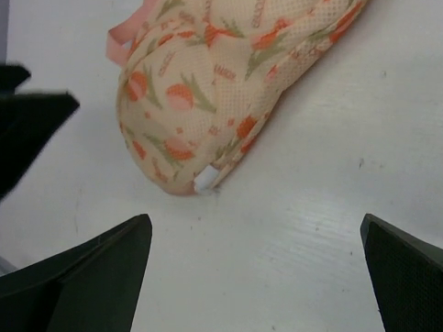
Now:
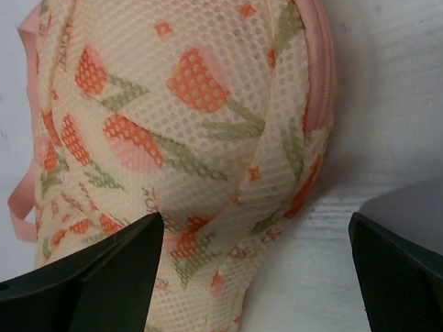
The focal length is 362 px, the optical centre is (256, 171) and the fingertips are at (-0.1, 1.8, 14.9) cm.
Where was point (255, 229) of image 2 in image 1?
[311, 37]
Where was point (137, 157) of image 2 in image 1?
out of view
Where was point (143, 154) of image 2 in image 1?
out of view
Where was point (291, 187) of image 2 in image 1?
[342, 10]
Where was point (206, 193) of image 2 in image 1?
[297, 4]
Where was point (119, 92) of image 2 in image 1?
out of view
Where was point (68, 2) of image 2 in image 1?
out of view
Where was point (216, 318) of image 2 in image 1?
[256, 105]
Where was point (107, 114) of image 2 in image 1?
out of view
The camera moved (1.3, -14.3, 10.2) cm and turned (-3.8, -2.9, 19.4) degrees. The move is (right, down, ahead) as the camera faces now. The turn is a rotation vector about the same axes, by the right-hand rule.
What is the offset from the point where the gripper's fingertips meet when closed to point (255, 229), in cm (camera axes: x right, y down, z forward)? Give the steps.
Same point in image 1: (311, 37)
Lens distortion: small
Corrected for the turn = (311, 37) rotated by (3.8, 2.9, -19.4) degrees = (278, -6)
Disparity in y = -6 - 229 = -235 px
Pixels from centre = -6 - 171 = -177 px
Depth = (focal length · move down - pixels from centre · move ahead) / disparity = (362 · (-14.3) - (-177) · 10.2) / (-235) = (-5176.6 - (-1805.4)) / (-235) = -3371.2 / (-235) = 14.3 cm
Right of the camera = (x - centre x) · depth / focal length = (255 - 256) · 14.3 / 362 = 0.0 cm
Down from the camera = (y - centre y) · depth / focal length = (229 - 171) · 14.3 / 362 = 2.3 cm
Offset = (right, down, depth) - fingertips = (0.0, 2.3, 14.3) - (-0.1, 1.8, 14.9) = (0.1, 0.5, -0.6) cm
Between the fingers? yes
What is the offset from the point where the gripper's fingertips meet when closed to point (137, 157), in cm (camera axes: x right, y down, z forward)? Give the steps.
Same point in image 1: out of view, so can't triangulate
Depth ≈ 13.5 cm
Right of the camera = (x - centre x) · depth / focal length = (137 - 256) · 13.5 / 362 = -4.4 cm
Down from the camera = (y - centre y) · depth / focal length = (157 - 171) · 13.5 / 362 = -0.5 cm
Offset = (right, down, depth) - fingertips = (-4.4, -0.5, 13.5) - (-0.1, 1.8, 14.9) = (-4.3, -2.3, -1.4) cm
Between the fingers? no
